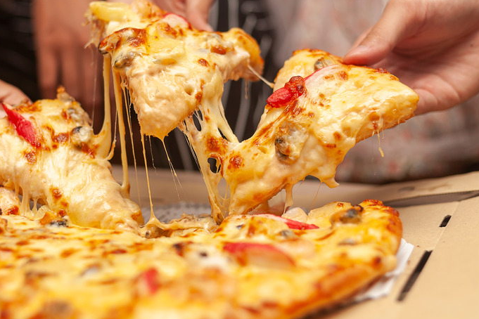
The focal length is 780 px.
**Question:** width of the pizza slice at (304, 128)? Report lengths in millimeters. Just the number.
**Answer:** 76

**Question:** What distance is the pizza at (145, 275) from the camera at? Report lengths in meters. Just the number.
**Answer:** 0.389

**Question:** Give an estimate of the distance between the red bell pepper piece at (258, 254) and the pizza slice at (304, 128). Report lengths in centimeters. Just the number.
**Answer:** 10.4

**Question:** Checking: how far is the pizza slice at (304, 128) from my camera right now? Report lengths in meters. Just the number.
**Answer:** 0.480

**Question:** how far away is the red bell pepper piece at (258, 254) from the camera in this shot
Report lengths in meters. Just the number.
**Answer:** 0.411

